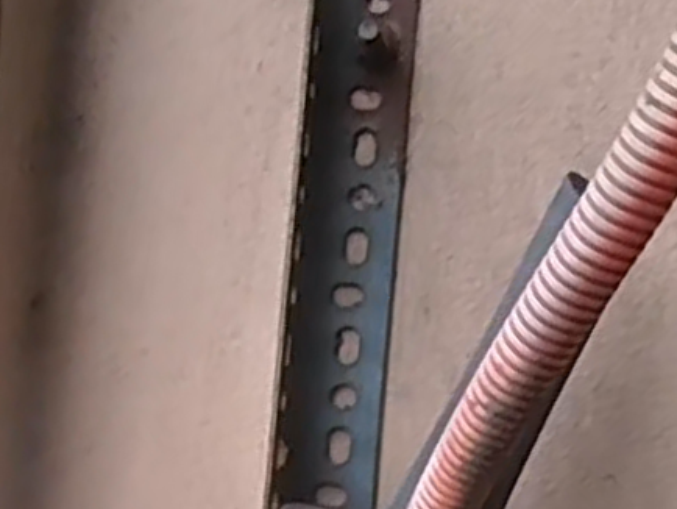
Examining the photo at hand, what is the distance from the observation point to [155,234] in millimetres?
431

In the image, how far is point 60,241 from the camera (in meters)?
0.434

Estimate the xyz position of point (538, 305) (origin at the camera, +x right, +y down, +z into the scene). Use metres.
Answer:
(0.052, 0.013, 0.282)

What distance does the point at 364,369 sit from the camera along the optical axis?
0.417 meters

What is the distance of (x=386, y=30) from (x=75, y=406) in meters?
0.192

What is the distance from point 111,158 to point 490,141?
0.151 meters

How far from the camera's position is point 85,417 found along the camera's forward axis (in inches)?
17.13

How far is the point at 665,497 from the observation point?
40.0 centimetres

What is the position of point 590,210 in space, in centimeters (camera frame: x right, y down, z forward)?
(6.1, -1.1, 26.5)

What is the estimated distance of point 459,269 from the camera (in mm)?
414

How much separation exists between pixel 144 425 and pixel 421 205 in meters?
0.140

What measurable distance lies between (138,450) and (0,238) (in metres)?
0.101

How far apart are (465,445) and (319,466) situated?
0.120 meters

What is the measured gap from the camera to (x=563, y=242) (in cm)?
27.3

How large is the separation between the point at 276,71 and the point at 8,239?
0.395ft

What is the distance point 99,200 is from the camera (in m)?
0.435

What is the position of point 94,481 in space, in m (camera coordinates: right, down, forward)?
(-0.097, 0.090, 0.437)

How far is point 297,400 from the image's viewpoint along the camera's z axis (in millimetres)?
421
